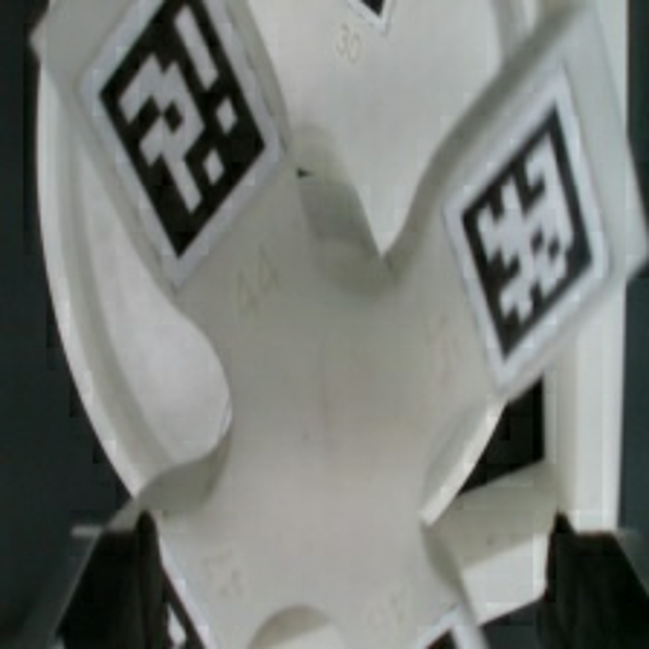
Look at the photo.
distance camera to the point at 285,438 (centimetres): 9.2
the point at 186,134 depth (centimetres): 7.9
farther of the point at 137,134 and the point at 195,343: point at 195,343
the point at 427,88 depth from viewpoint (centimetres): 19.2
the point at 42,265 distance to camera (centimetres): 19.5
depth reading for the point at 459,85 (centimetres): 19.2
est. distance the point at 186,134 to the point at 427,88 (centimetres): 13.6
